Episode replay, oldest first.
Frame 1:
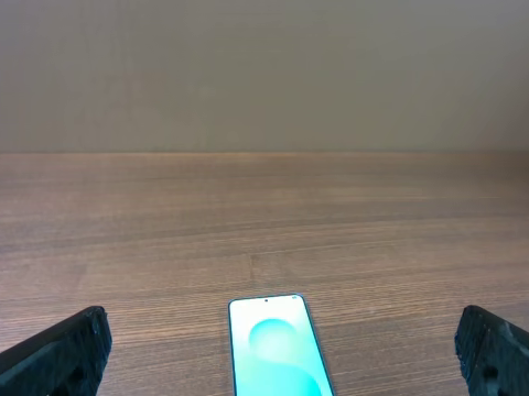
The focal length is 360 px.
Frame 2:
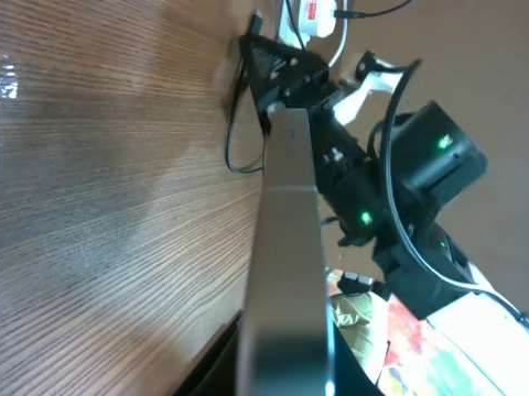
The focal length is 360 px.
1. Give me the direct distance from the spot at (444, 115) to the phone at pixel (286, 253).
About 23.5 cm
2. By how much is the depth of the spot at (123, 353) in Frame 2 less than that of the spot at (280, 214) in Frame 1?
15.3 cm
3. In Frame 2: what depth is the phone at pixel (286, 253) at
About 7.7 cm
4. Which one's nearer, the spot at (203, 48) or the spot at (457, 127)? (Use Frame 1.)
The spot at (203, 48)
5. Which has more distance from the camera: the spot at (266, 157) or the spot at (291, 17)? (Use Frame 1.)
The spot at (266, 157)
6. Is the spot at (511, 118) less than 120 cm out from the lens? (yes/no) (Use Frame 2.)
Yes
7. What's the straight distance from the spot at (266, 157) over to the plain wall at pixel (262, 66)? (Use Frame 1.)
About 14.8 cm
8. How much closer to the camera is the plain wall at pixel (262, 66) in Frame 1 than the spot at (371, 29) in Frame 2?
20.6 cm
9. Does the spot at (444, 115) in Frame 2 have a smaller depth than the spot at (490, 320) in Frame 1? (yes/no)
No
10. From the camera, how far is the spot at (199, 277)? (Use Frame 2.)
About 41.1 cm
